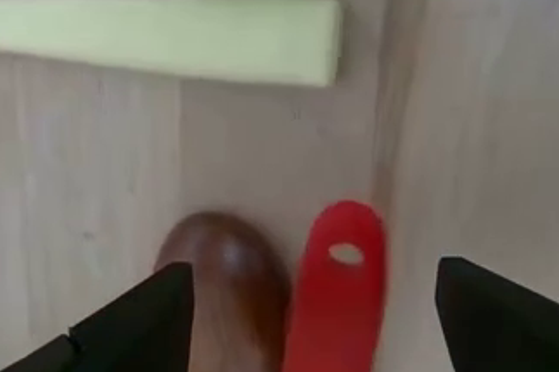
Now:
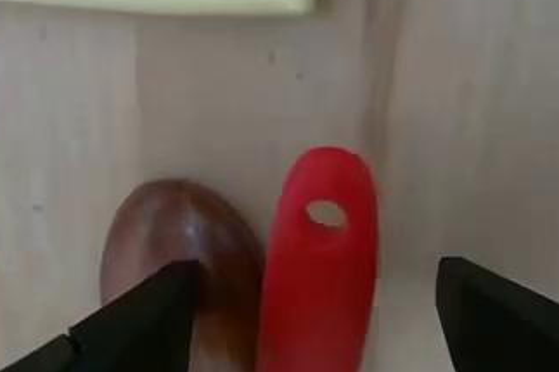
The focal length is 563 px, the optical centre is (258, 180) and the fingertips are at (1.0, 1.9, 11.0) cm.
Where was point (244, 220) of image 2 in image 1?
[274, 249]
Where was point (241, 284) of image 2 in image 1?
[270, 306]
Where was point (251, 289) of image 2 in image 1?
[279, 308]
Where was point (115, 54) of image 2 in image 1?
[162, 107]
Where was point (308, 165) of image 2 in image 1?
[330, 215]
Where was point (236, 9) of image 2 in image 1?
[270, 80]
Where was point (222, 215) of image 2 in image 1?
[254, 244]
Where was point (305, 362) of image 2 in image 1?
out of view
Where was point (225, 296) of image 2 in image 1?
[256, 317]
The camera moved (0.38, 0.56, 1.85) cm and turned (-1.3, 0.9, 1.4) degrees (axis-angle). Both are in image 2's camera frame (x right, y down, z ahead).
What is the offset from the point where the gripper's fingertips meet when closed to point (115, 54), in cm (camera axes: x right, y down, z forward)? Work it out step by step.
Same point in image 1: (162, 107)
Lens distortion: small
Corrected for the turn = (162, 107) rotated by (1.3, -0.9, -1.4) degrees = (151, 96)
Shift in y = 96 - 54 = 42 px
Pixels from centre = 96 - 180 = -84 px
Depth = (focal length * move down - pixels from centre * move ahead) / shift = (563 * 0.56 - (-84) * 1.85) / 42 = (315.28 - (-155.4)) / 42 = 470.68 / 42 = 11.2 cm
Right of the camera = (x - centre x) * depth / focal length = (115 - 258) * 11.2 / 563 = -2.8 cm
Down from the camera = (y - centre y) * depth / focal length = (54 - 180) * 11.2 / 563 = -2.5 cm
From the fingertips = (right, down, depth) - fingertips = (-2.8, -2.5, 11.2) - (1.0, 1.9, 11.0) = (-3.8, -4.4, 0.2) cm
Between the fingers? no
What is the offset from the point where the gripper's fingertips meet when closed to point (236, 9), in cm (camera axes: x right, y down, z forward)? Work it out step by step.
Same point in image 1: (270, 80)
Lens distortion: small
Corrected for the turn = (270, 80) rotated by (1.3, -0.9, -1.4) degrees = (259, 67)
Shift in y = 67 - 9 = 58 px
Pixels from centre = 67 - 180 = -113 px
Depth = (focal length * move down - pixels from centre * move ahead) / shift = (563 * 0.56 - (-113) * 1.85) / 58 = (315.28 - (-209.05)) / 58 = 524.33 / 58 = 9.0 cm
Right of the camera = (x - centre x) * depth / focal length = (236 - 258) * 9.0 / 563 = -0.4 cm
Down from the camera = (y - centre y) * depth / focal length = (9 - 180) * 9.0 / 563 = -2.7 cm
From the fingertips = (right, down, depth) - fingertips = (-0.4, -2.7, 9.0) - (1.0, 1.9, 11.0) = (-1.4, -4.6, -2.0) cm
Between the fingers? no
